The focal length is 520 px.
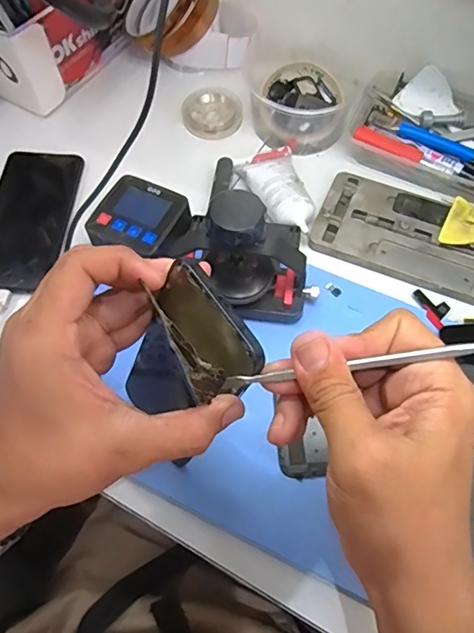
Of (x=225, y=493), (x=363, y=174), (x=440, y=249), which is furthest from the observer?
(x=363, y=174)

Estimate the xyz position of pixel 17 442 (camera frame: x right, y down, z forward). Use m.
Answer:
(-0.100, 0.058, 0.239)

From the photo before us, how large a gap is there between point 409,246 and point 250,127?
210mm

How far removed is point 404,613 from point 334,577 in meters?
0.127

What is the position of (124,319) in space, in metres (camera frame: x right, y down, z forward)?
(-0.063, 0.002, 0.290)

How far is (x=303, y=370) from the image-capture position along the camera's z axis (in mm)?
237

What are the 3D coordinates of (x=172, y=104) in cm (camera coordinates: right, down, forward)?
(-7.3, -24.0, 58.4)

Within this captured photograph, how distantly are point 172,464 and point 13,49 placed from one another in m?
0.401

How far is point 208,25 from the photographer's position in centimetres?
53.3

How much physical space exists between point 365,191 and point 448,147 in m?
0.091

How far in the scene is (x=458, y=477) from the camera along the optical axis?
21.5 centimetres

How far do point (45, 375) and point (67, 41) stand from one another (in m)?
0.418

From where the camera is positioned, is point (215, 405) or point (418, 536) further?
point (215, 405)

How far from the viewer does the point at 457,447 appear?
0.215m

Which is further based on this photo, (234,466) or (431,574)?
(234,466)

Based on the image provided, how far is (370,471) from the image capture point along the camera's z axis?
198 mm

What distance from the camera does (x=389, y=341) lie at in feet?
0.783

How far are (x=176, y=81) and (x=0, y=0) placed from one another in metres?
0.196

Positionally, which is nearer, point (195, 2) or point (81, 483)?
point (81, 483)

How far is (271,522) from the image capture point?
360 millimetres

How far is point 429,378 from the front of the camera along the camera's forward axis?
227 millimetres

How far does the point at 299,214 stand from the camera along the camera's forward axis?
0.448 meters

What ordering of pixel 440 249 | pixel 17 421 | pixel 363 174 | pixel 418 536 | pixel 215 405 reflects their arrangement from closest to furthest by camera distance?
pixel 418 536
pixel 17 421
pixel 215 405
pixel 440 249
pixel 363 174
